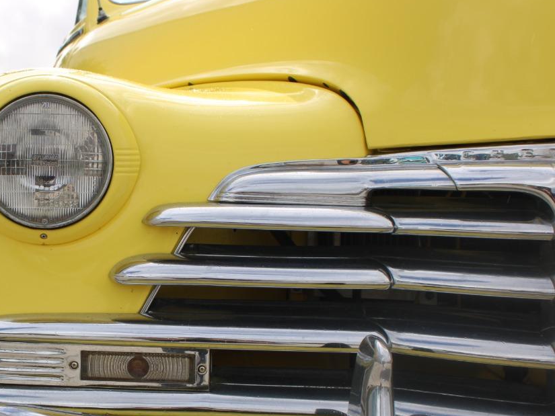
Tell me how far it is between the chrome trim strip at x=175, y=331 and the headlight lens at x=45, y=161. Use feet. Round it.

1 foot.

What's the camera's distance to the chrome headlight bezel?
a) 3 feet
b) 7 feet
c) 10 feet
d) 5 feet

d

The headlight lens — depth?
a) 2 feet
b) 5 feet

b

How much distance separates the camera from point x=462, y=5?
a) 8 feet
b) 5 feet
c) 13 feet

b

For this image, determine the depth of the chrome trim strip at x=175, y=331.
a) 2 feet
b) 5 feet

b

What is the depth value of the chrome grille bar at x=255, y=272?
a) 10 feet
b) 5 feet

b

